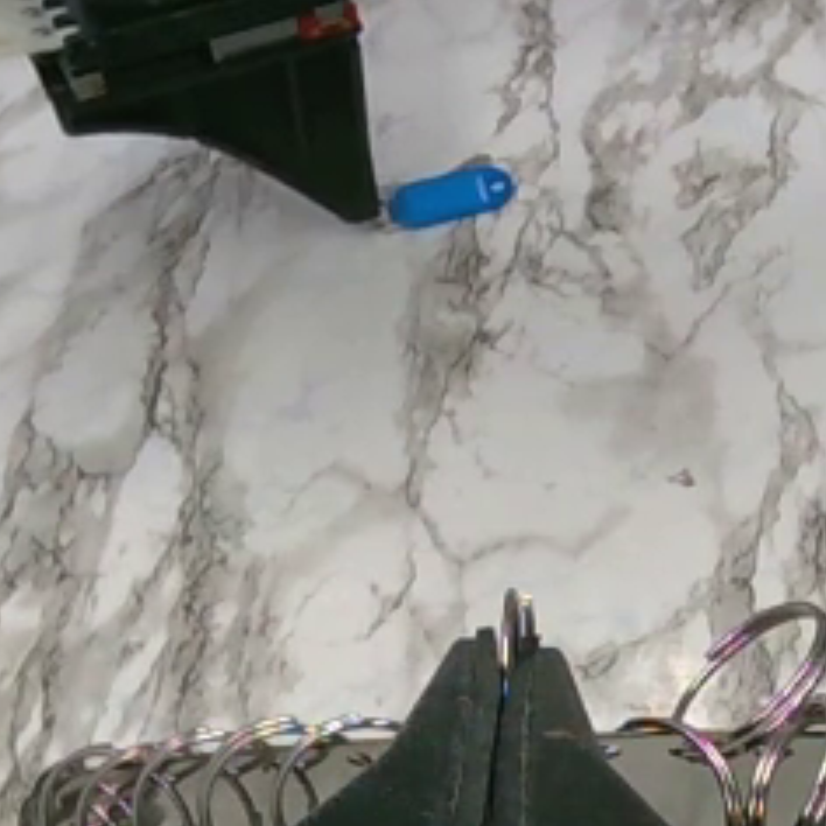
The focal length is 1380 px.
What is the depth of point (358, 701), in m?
0.412
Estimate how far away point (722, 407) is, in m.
0.449
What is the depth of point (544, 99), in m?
0.550
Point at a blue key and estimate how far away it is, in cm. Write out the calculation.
Location: (456, 197)
Endpoints: (386, 216), (513, 179)
Size in pixels = √((513 - 386)² + (216 - 179)²) = 132 px
Physical size ≈ 5.1 cm
Distance from the camera = focal length × physical size / size in pixels = 1380 × 5.1 / 132 = 53.3 cm
